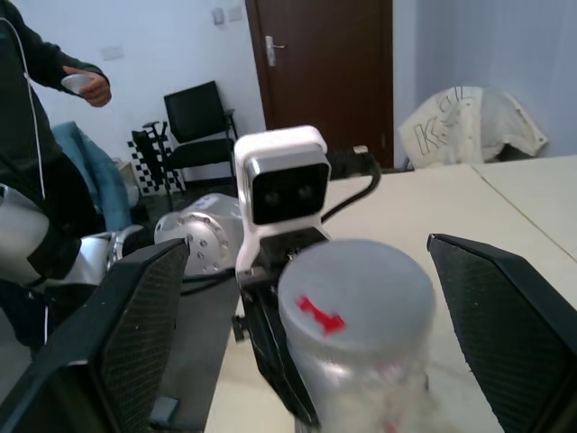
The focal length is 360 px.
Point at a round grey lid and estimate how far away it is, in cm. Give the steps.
Position in the image: (357, 299)
Edges: (279, 300), (434, 300)
Size in pixels = 434 - 279 = 155 px
Real size ≈ 4.9 cm
Depth = focal length * real size / size in pixels = 360 * 4.9 / 155 = 11.4 cm
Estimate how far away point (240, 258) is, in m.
0.22
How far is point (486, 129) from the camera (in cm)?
111.1
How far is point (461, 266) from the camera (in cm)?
8.8
